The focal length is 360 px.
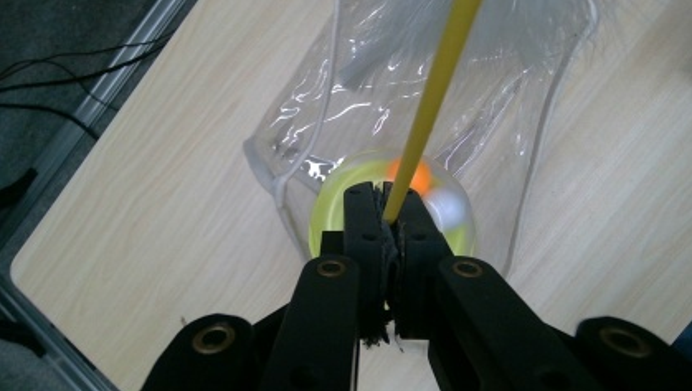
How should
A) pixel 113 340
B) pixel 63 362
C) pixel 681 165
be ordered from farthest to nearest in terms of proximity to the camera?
1. pixel 63 362
2. pixel 113 340
3. pixel 681 165

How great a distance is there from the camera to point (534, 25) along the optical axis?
1.175 feet

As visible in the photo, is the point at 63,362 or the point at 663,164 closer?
the point at 663,164

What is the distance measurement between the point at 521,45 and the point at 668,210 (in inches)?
8.30

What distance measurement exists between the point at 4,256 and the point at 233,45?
1332 millimetres

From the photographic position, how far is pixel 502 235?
1.164 feet

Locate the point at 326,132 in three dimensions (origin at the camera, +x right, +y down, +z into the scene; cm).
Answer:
(-2.1, -6.7, 38.4)

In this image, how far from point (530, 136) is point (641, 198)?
0.387 ft

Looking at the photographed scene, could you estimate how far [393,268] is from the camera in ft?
0.296

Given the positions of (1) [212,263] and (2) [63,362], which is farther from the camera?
(2) [63,362]

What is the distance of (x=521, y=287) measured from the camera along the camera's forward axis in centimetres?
35.1

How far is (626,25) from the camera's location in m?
0.352

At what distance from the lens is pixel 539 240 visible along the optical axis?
350mm

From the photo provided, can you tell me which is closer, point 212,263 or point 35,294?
point 212,263

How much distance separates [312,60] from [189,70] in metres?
0.146

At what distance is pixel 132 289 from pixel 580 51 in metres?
0.546

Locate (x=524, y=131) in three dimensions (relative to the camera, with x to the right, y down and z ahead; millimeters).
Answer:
(178, -64, 356)

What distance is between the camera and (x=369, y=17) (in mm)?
381

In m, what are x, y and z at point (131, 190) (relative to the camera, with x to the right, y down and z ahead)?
(-0.250, -0.006, 0.415)

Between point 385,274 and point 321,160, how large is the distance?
302mm

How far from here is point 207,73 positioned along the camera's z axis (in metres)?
0.407

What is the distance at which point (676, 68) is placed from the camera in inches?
13.55

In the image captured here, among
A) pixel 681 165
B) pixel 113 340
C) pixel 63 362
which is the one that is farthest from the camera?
pixel 63 362
